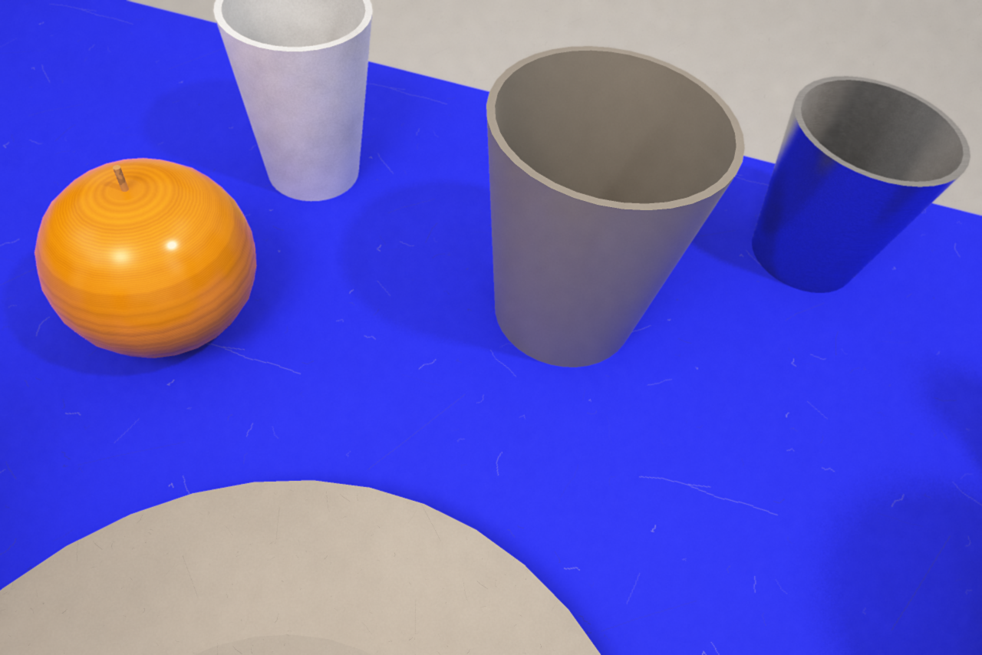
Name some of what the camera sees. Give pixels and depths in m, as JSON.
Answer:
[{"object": "cup", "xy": [603, 149], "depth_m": 0.317}]

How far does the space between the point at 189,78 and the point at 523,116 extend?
9.27 inches

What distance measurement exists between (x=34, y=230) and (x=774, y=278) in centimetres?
35.6

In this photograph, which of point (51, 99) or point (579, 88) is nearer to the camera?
point (579, 88)

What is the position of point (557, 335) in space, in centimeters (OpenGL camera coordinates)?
(2.7, -0.3, -30.5)

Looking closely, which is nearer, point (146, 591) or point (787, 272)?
point (146, 591)

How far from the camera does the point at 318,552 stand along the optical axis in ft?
0.835

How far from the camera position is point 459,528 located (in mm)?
261

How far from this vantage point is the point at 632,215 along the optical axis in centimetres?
23.6

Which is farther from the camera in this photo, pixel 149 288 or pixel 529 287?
pixel 529 287

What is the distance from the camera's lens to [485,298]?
346mm

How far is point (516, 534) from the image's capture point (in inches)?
10.92

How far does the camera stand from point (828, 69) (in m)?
1.748

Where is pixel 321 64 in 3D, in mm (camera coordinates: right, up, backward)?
(-70, 109, -307)

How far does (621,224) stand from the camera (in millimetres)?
240

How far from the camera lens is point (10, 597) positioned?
23.4cm

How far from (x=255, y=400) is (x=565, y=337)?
12.9 cm

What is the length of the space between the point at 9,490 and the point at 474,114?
0.966 feet
